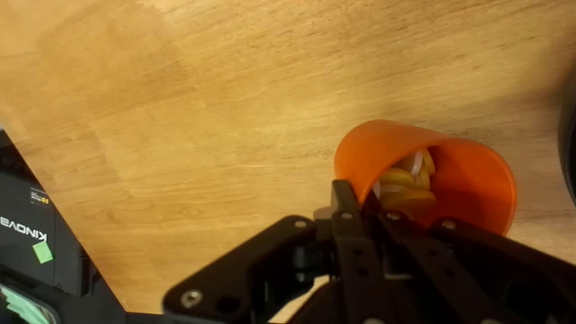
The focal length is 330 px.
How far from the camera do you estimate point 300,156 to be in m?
0.30

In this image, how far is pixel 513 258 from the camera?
10.1 centimetres

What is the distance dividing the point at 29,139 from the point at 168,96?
236 millimetres

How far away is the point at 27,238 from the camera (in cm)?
120.2

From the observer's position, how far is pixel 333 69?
0.844ft

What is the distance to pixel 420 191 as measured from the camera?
17.3 centimetres

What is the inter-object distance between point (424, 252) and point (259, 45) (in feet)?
0.72

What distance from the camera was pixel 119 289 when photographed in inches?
20.23

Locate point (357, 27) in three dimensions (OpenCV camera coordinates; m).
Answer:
(0.050, -0.098, 0.237)

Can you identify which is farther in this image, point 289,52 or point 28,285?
point 28,285

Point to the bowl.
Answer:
(570, 149)

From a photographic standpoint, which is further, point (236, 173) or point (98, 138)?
point (98, 138)

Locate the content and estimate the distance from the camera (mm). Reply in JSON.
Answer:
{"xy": [409, 191], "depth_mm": 173}

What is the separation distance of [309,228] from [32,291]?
5.620ft

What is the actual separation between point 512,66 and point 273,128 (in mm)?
183

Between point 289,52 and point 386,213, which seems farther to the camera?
point 289,52

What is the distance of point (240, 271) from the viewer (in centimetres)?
9.5

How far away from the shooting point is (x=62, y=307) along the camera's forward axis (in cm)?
136.8

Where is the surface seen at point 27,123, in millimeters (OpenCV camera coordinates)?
(-320, -49, 405)
